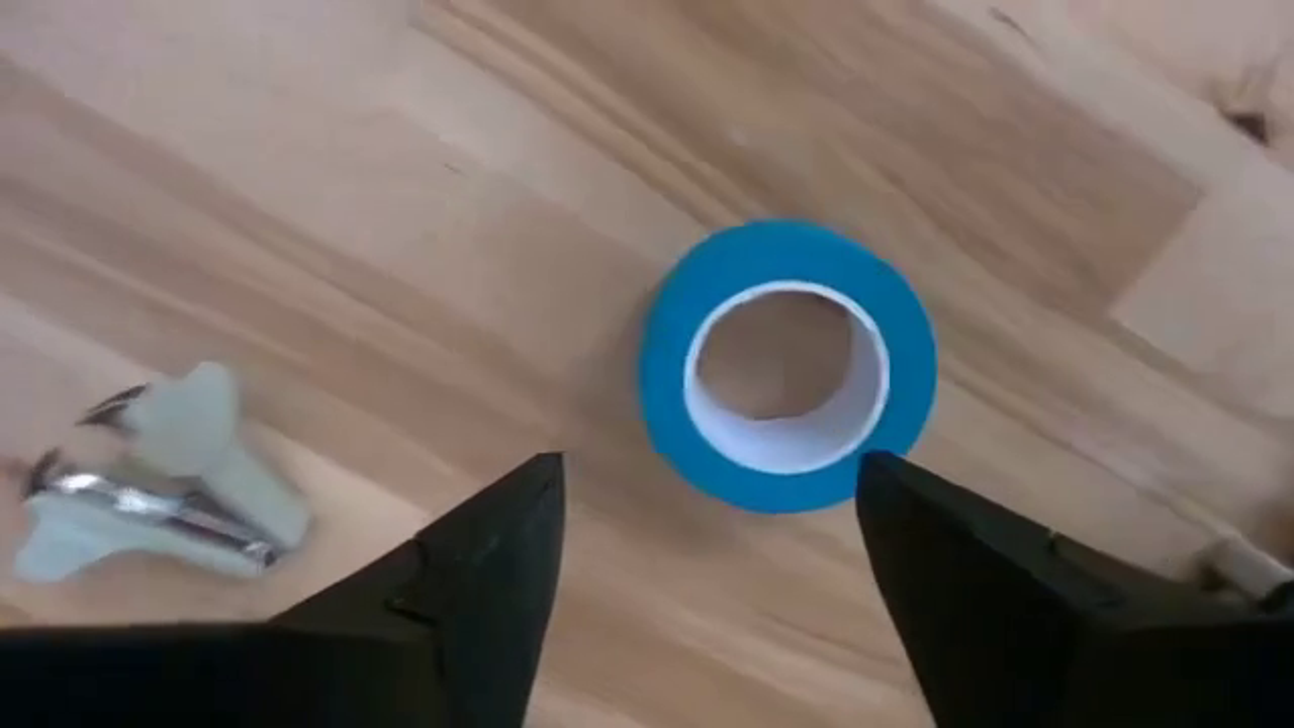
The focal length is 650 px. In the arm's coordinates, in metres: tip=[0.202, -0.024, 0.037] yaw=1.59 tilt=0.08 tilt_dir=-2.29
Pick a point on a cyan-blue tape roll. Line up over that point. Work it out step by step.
Cyan-blue tape roll: pixel (787, 365)
Spot straight below the gripper: (715, 394)
Offset right in the picture ≈ 0.018 m
Offset up in the picture ≈ 0.003 m
Picture right, in the arm's axes = (cos(yaw), sin(yaw)) = (cos(1.59), sin(1.59)) = (-0.019, 1.000)
Picture up, in the arm's axes = (-sin(yaw), cos(yaw)) = (-1.000, -0.019)
Move = offset right · picture right + offset up · picture up = 0.018 · (-0.019, 1.000) + 0.003 · (-1.000, -0.019) = (-0.003, 0.018) m
New position = tip + move = (0.202, -0.024) + (-0.003, 0.018) = (0.199, -0.006) m
Length of the move = √((-0.003)² + 0.018²) = 0.018 m
Lined up before the move (within 0.02 m)? 0.018 < 0.02, so yes
